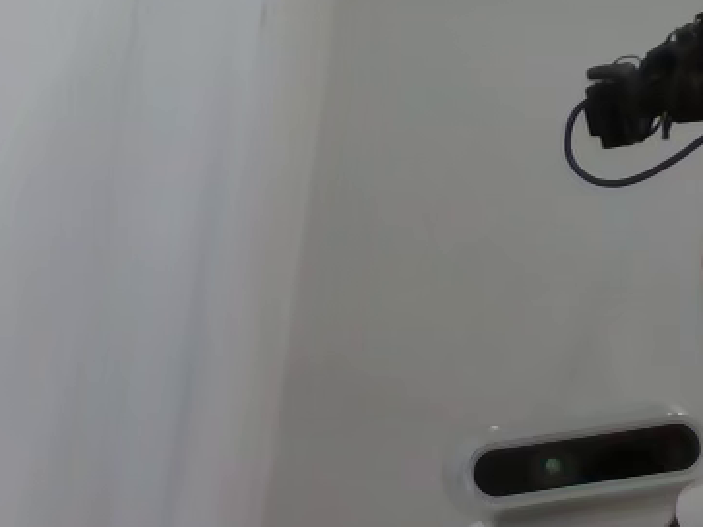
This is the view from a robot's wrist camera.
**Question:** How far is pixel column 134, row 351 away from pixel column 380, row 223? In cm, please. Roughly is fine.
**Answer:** approximately 77 cm

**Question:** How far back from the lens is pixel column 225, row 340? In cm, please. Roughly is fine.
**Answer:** approximately 142 cm

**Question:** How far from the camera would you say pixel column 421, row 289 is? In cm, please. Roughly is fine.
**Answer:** approximately 181 cm

